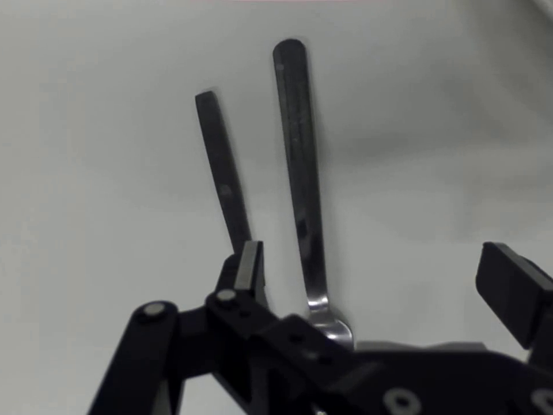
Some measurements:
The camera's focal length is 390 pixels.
the flatter dark handle at pixel (290, 55) length: 126 mm
width across the flatter dark handle at pixel (290, 55): 14 mm
depth to the flatter dark handle at pixel (290, 55): 184 mm
